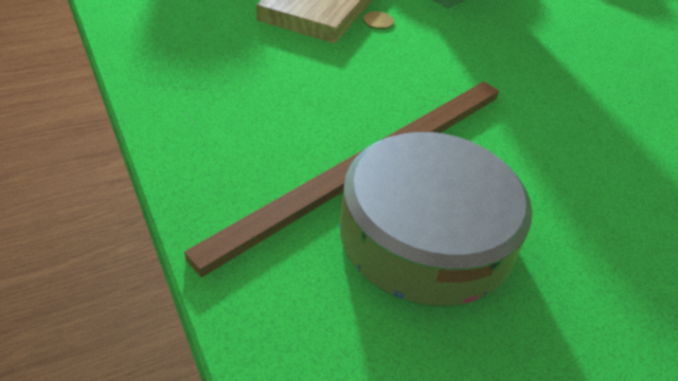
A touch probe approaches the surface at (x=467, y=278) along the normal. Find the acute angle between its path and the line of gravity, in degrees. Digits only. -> 90
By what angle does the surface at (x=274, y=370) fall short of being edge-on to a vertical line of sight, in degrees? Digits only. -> 90
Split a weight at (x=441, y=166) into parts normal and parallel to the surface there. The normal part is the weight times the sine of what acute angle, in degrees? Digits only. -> 90
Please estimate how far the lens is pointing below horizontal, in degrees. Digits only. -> 45
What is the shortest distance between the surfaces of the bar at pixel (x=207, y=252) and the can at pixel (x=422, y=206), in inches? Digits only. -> 0.2
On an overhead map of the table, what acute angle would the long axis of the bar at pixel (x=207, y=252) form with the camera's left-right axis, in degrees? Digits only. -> 43
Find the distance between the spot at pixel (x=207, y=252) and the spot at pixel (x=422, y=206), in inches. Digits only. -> 3.8
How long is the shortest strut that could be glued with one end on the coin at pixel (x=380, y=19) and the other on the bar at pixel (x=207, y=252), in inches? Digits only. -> 3.5
